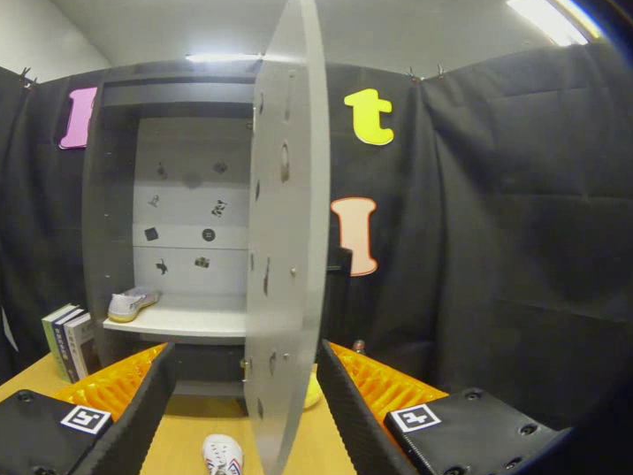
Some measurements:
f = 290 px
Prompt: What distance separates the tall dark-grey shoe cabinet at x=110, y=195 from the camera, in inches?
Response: 22.0 inches.

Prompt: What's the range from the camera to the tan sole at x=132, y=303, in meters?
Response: 0.547 meters.

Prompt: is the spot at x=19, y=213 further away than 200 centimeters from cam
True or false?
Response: False.

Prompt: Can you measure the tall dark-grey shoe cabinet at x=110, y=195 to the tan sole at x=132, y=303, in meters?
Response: 0.304 meters.

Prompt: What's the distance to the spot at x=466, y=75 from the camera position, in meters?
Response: 0.887 meters.

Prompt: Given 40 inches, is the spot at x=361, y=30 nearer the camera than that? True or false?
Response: False.

